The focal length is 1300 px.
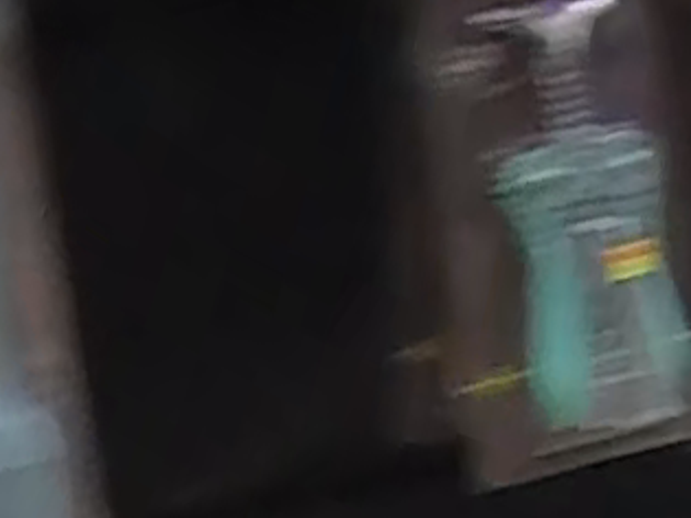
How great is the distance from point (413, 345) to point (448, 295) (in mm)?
39

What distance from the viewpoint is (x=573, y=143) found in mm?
513

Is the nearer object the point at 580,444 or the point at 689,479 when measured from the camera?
the point at 580,444

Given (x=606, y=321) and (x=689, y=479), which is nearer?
(x=606, y=321)

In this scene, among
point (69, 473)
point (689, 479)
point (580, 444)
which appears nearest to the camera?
point (69, 473)

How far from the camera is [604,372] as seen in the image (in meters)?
0.509

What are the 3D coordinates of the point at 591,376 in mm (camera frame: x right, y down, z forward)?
(96, 46, 510)

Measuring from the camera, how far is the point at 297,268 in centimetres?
56.7

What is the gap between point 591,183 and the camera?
51.2 centimetres

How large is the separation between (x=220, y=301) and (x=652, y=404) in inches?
8.15

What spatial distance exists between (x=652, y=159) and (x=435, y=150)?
8.9 cm

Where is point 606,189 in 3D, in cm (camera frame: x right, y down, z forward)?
(10.2, -2.7, 51.5)

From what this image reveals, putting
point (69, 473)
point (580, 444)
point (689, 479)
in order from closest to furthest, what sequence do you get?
point (69, 473) → point (580, 444) → point (689, 479)

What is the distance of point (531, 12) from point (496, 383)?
0.482 ft

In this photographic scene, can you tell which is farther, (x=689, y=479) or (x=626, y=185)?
(x=689, y=479)

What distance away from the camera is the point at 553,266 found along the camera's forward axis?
1.636 ft

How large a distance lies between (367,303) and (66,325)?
0.145 metres

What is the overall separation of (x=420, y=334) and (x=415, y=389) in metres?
0.031

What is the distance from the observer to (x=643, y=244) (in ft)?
1.690

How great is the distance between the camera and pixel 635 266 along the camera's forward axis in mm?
510

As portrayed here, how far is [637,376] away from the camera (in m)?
0.507

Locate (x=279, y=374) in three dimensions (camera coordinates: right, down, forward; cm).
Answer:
(-3.2, 5.5, 62.0)

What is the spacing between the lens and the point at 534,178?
507mm
